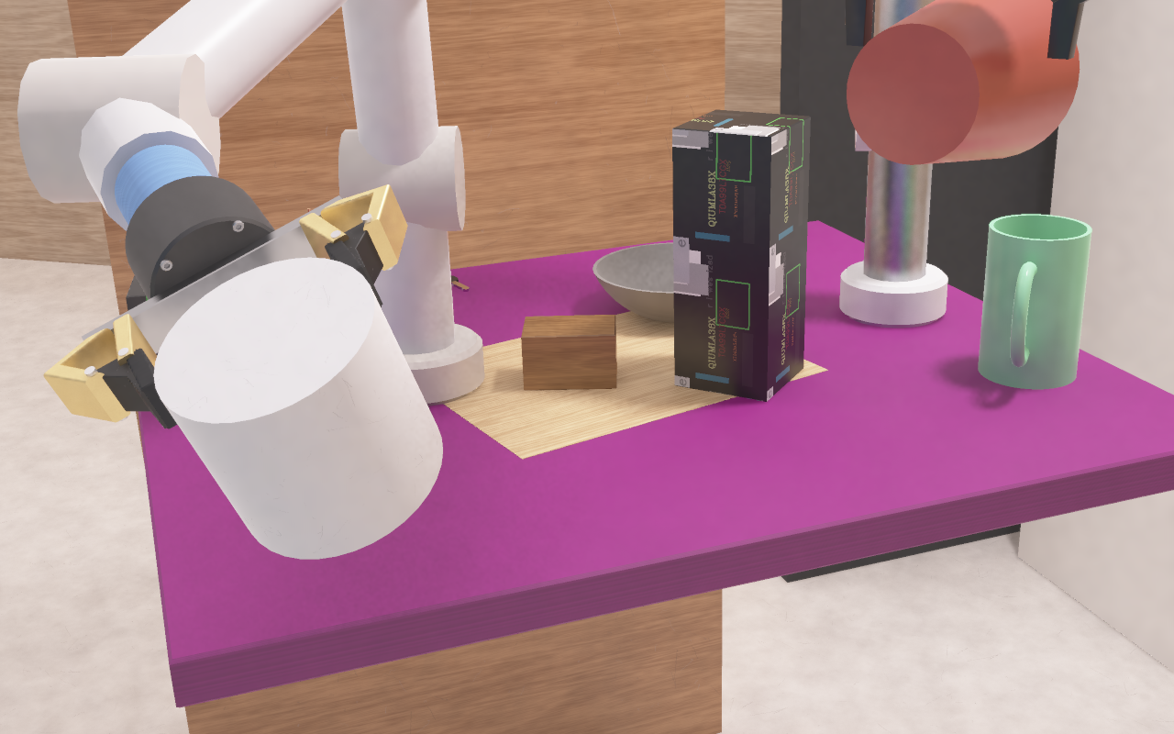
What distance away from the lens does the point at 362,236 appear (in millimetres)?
575

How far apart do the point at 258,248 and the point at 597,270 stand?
1.974ft

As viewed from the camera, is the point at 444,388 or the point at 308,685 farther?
the point at 308,685

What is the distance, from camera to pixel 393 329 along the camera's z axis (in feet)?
3.257

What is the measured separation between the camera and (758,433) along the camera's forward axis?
932mm

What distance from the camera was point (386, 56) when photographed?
0.900 metres

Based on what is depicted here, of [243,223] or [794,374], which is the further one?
[794,374]

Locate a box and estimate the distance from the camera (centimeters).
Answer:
[740, 251], 95.1 centimeters

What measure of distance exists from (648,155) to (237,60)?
92.5 cm

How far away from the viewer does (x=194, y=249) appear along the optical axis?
57.8cm

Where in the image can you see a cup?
[961,83]

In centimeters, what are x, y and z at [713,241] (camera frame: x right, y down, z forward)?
(8.9, -8.8, 95.9)

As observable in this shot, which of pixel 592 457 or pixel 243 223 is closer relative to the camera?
pixel 243 223

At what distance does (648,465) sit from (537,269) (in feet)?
1.477

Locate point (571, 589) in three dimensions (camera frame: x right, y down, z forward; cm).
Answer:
(-0.8, 12.5, 76.1)

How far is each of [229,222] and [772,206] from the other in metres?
0.452

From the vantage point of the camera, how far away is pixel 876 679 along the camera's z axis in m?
2.075

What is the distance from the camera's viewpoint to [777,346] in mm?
982

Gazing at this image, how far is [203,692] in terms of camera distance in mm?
706
